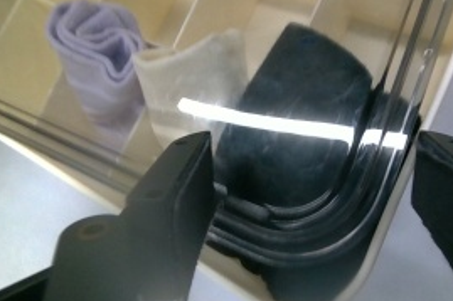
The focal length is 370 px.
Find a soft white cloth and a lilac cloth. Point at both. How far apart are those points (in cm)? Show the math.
Soft white cloth: at (199, 74), depth ≈ 13.4 cm
Lilac cloth: at (93, 29), depth ≈ 15.6 cm
Gap across the image ≈ 5.6 cm
Depth gap = 15.6 - 13.4 = 2.2 cm
Distance = sqrt(gap across the image^2 + depth gap^2) = sqrt(5.6^2 + 2.2^2) = 6.0 cm
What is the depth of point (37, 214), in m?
0.232
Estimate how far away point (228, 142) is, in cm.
12.5
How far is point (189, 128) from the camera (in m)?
0.158
